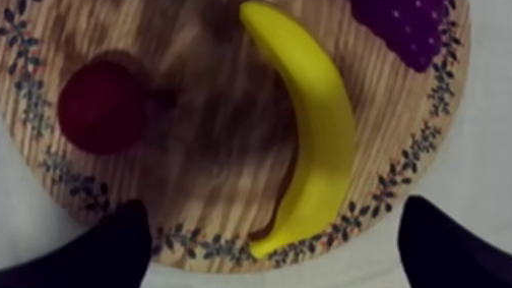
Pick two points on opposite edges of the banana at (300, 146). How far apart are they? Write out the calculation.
Actual size ≈ 12.6 cm
Edges: (295, 19), (304, 238)
Apparent size = √((304 - 295)² + (238 - 19)²) = 219 px
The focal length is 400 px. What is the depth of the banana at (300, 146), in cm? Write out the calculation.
Depth = focal length · actual size / apparent size = 400 · 12.6 / 219 = 23.0 cm
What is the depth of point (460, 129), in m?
0.278
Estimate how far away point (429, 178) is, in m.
0.282
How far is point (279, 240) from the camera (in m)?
0.232
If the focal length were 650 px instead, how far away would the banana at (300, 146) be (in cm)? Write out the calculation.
Depth = focal length · actual size / apparent size = 650 · 12.6 / 219 = 37.4 cm
